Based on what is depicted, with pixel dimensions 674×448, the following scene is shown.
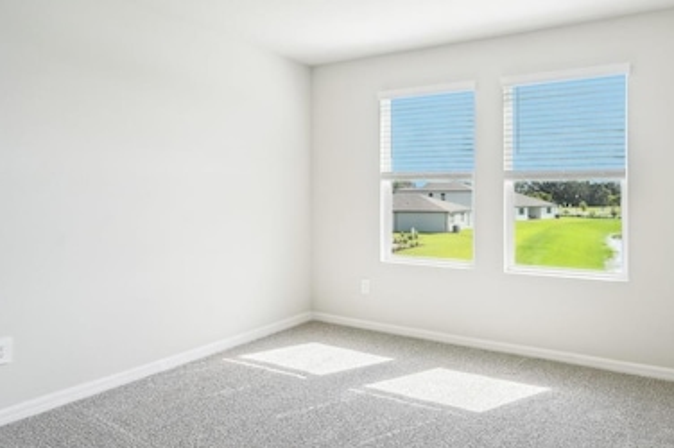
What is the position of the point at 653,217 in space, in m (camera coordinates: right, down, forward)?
(2.04, -0.04, 2.92)

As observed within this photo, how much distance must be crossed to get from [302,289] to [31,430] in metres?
2.22

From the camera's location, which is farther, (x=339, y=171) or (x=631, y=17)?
(x=339, y=171)

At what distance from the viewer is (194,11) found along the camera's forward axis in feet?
11.2

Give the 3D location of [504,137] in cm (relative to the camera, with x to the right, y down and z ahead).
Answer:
(126, -65, 353)

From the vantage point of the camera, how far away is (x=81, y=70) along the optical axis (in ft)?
10.3

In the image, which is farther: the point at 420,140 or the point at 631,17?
the point at 420,140

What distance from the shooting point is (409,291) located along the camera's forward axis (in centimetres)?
411

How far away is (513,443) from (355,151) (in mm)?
2719

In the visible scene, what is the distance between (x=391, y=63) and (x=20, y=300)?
2.93 metres

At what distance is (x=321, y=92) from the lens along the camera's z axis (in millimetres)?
4540

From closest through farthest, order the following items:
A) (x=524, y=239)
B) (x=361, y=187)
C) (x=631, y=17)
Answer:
(x=631, y=17) < (x=524, y=239) < (x=361, y=187)

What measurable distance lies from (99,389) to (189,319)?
26.7 inches

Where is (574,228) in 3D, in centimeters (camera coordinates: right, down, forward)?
(170, 3, 333)

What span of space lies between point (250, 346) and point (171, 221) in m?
1.14

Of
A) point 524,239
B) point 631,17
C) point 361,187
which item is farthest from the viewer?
point 361,187

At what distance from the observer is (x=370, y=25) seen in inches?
135

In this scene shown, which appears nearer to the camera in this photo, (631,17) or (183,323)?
(631,17)

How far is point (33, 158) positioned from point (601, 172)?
3.37 meters

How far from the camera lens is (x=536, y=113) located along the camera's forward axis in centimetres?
336

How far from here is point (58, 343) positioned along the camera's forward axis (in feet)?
10.2

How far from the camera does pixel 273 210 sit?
434cm

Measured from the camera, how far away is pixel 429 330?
13.1 feet
